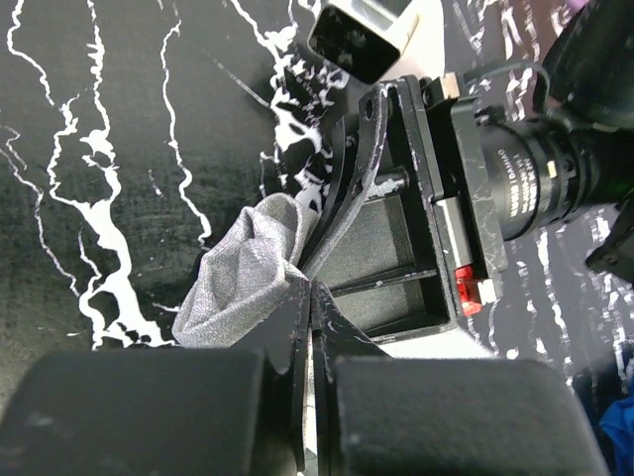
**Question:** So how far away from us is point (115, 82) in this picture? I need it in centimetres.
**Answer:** 15.9 centimetres.

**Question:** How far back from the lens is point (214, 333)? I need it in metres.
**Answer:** 0.146 metres.

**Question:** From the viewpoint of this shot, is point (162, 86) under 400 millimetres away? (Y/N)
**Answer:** Y.

